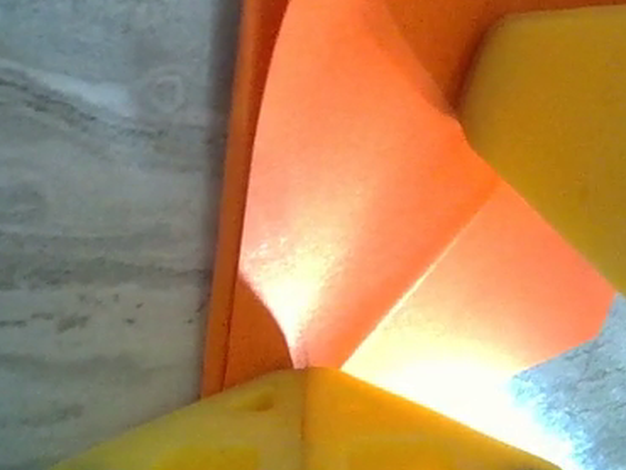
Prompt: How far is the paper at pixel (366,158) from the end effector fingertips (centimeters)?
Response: 4

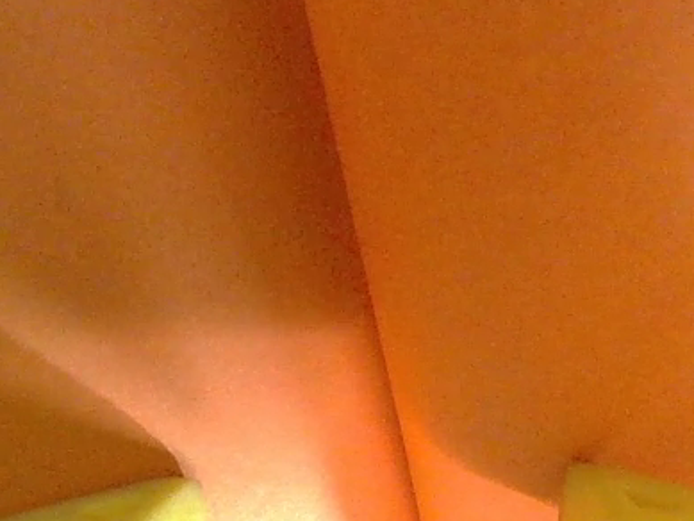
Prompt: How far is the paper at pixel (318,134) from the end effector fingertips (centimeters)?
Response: 5

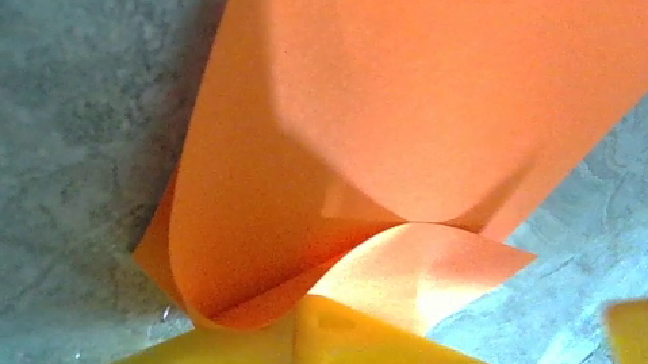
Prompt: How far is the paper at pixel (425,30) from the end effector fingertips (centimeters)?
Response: 6

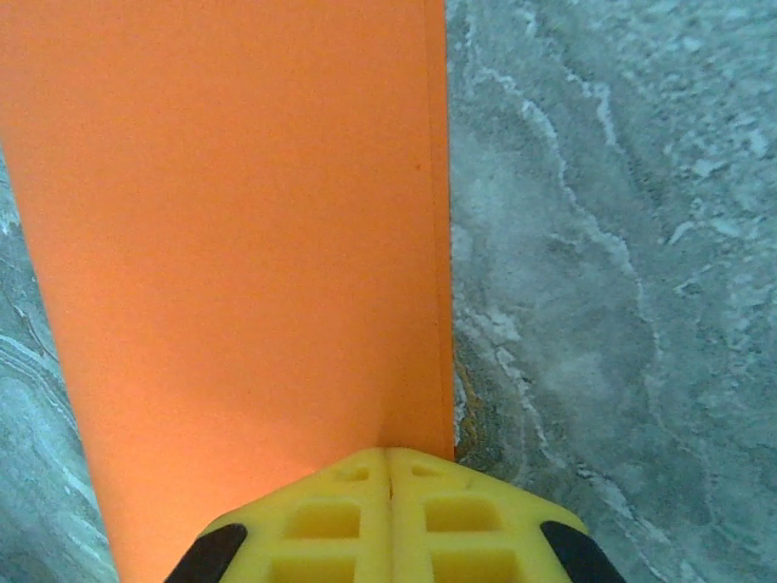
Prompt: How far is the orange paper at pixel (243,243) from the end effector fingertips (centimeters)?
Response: 5

